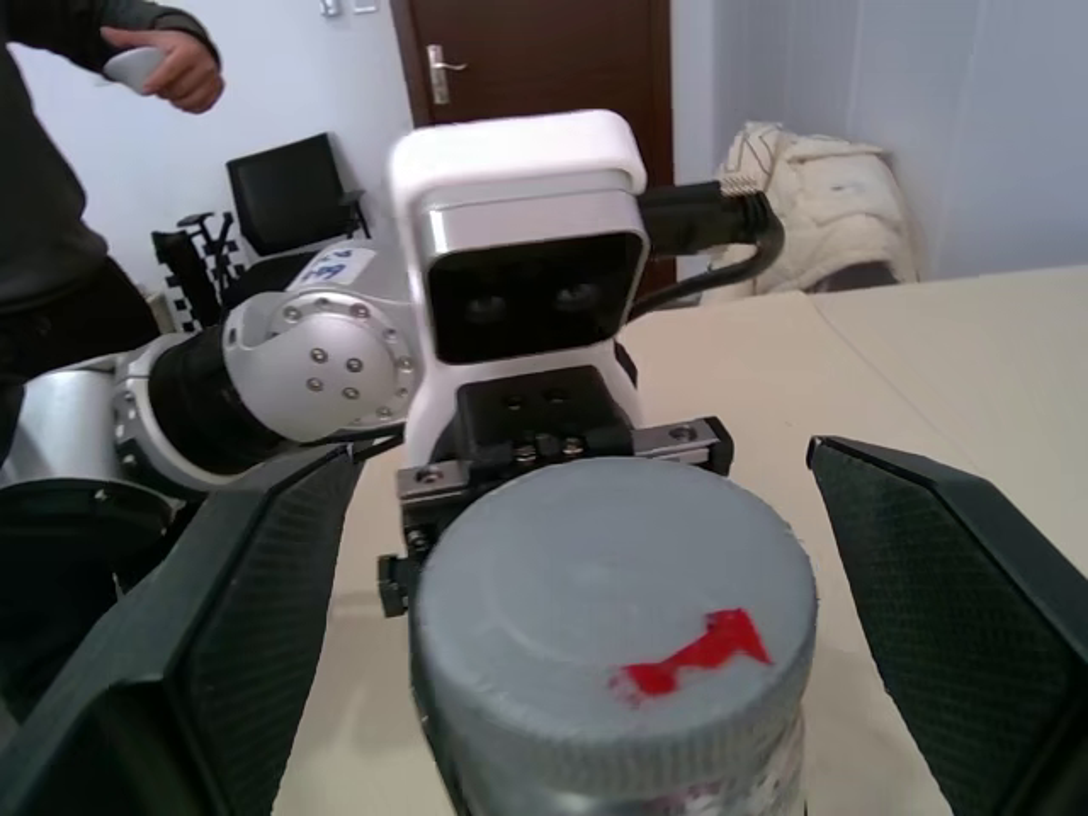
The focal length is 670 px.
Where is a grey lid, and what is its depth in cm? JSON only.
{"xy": [614, 638], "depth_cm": 6.8}
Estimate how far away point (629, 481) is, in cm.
8.7
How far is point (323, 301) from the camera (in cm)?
21.7
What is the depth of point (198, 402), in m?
0.23
